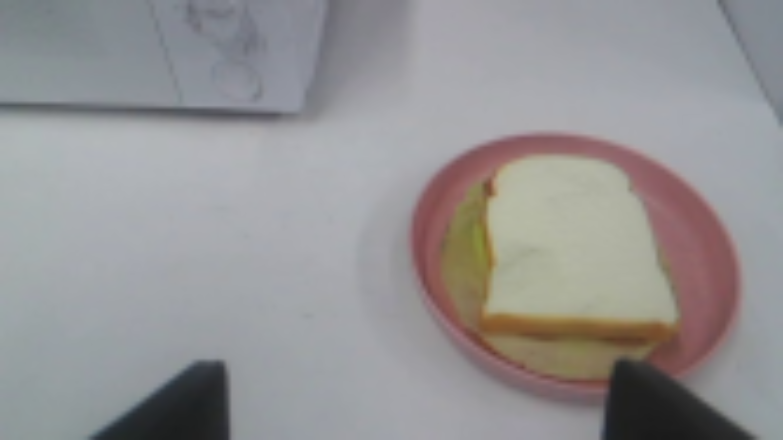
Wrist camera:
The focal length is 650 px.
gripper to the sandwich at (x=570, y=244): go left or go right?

right

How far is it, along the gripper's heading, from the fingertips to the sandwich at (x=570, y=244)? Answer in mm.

265

